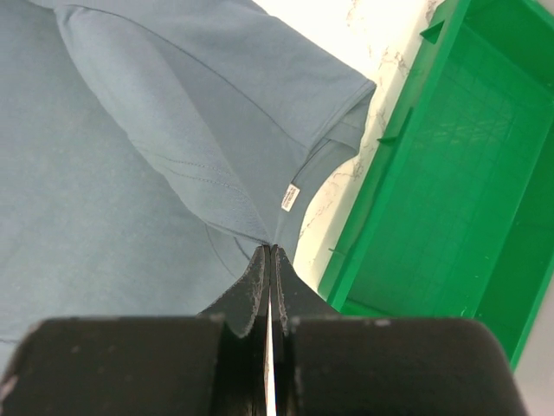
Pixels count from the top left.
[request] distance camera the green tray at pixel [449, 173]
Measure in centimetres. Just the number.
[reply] 39.4
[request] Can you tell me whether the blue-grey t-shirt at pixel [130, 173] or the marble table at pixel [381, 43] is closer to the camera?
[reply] blue-grey t-shirt
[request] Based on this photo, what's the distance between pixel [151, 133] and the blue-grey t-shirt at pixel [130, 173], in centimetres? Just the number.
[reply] 5.8
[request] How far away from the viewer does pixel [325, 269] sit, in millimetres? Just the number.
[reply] 358
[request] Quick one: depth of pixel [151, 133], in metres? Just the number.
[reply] 0.255
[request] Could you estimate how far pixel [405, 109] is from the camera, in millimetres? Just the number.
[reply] 337
